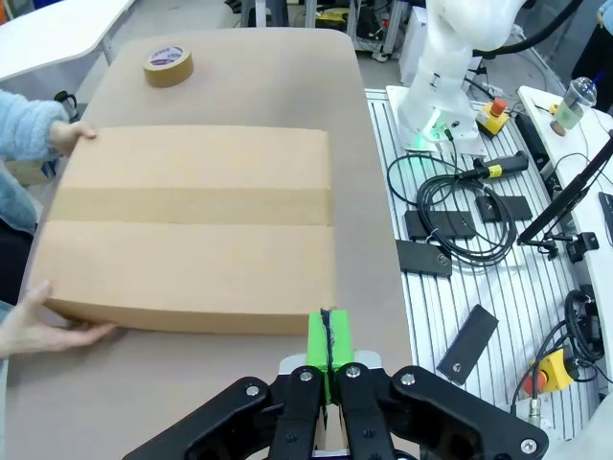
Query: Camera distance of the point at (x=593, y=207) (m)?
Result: Approximately 0.667 m.
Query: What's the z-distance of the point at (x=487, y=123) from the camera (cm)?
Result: Approximately 81.2 cm.
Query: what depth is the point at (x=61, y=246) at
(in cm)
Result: Approximately 34.8 cm.
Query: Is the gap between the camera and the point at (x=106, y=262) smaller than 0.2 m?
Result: No.
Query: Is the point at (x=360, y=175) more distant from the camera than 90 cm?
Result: No.
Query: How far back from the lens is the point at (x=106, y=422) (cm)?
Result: Approximately 35.2 cm.
